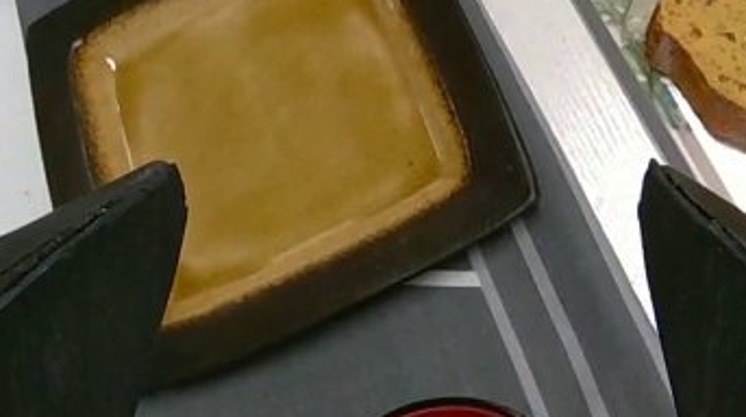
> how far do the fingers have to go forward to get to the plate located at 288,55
around 18.3 cm
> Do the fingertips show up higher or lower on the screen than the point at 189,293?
higher
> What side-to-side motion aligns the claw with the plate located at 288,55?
6.9 cm to the left
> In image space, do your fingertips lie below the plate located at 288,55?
yes
